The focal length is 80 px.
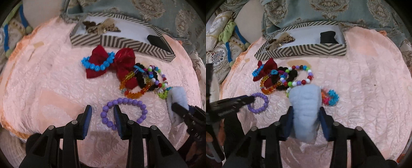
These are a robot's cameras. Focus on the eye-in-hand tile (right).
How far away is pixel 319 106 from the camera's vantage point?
10.8cm

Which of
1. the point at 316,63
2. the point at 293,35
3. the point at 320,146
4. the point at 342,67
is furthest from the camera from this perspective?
the point at 293,35

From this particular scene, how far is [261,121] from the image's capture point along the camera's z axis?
13.9cm

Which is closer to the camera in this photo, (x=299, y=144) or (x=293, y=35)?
(x=299, y=144)

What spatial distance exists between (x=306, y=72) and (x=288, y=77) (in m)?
0.044

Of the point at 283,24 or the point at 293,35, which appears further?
the point at 283,24

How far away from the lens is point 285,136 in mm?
63

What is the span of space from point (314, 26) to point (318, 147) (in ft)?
1.403

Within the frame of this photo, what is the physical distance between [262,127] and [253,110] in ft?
0.165

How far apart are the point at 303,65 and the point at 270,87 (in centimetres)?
9.4

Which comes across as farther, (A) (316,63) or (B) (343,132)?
(A) (316,63)

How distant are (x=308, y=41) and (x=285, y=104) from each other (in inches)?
9.00

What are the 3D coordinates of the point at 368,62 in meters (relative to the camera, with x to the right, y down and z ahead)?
(0.162, -0.067, 0.147)

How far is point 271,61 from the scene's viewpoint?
0.606ft

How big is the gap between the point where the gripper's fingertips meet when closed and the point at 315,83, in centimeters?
5.5

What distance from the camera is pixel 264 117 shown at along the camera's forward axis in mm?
141

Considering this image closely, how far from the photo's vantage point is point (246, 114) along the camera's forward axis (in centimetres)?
15.8

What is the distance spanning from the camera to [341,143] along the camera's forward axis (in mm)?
48

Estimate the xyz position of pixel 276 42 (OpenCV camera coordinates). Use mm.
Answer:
(-116, -185, 266)

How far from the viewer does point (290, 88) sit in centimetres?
15.2

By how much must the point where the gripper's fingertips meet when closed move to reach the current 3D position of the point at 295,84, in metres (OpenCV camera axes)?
(-0.020, -0.043, 0.014)

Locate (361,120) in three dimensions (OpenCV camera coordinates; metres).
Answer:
(0.088, 0.051, 0.094)

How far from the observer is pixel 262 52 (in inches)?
11.33

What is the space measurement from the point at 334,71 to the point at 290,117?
0.127 m

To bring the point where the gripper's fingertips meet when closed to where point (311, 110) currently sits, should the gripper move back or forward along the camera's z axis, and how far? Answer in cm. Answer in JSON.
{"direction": "back", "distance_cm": 3.3}

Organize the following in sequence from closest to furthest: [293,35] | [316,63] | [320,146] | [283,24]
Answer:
[320,146], [316,63], [293,35], [283,24]

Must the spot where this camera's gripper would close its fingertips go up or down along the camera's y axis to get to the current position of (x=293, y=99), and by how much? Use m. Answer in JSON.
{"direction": "up", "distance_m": 0.021}
